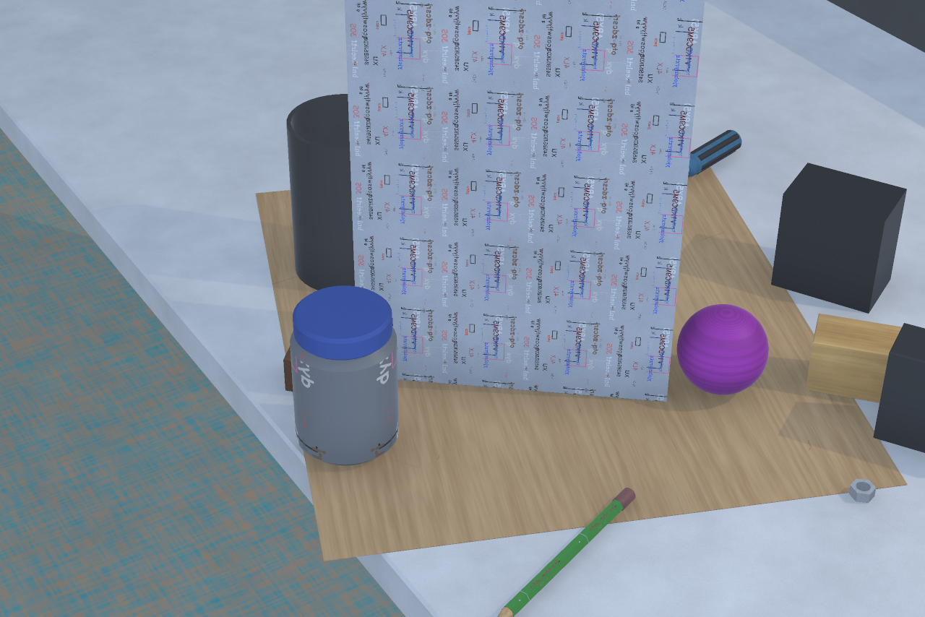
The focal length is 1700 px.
How far into the scene is the jar at pixel <345, 375>, counting from the camera? Answer: 0.966m
How far would I have to move to get from the jar at pixel <345, 375> to the nut at pixel <863, 487> in a straight line? Answer: 0.310m
What's the as-the-crow-flies distance from pixel <672, 308> to the block at pixel <837, 237>? Answer: 0.167m
So how far away from us is pixel <441, 292> in this picture? Answer: 1.038m
